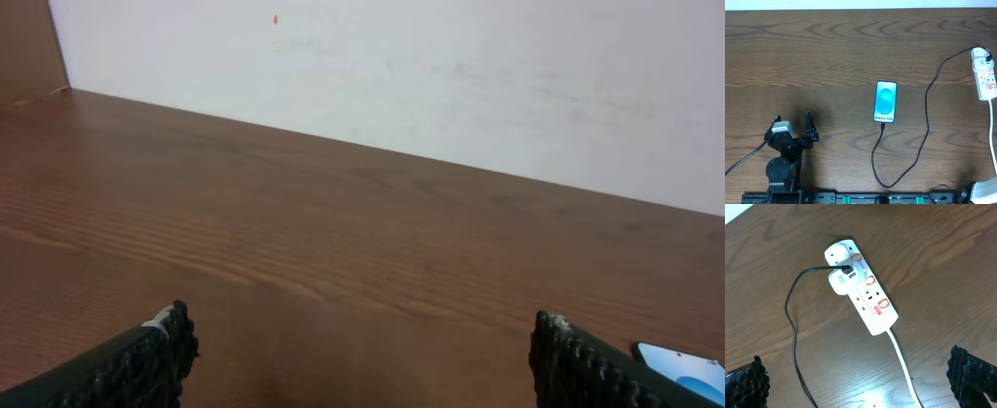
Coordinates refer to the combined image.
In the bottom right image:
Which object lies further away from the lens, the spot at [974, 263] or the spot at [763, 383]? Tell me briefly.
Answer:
The spot at [974, 263].
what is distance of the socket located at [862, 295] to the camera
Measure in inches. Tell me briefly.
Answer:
Roughly 14.6 inches.
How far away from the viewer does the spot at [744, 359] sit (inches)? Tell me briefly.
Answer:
Approximately 17.1 inches.
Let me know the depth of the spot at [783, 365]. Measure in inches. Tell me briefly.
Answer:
Around 16.6 inches.
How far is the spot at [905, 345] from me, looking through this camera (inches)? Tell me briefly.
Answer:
Estimated at 15.2 inches.
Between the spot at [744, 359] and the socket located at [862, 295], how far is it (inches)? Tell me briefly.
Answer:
My estimate is 13.1 inches.
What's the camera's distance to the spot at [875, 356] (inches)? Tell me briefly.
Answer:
15.5 inches.
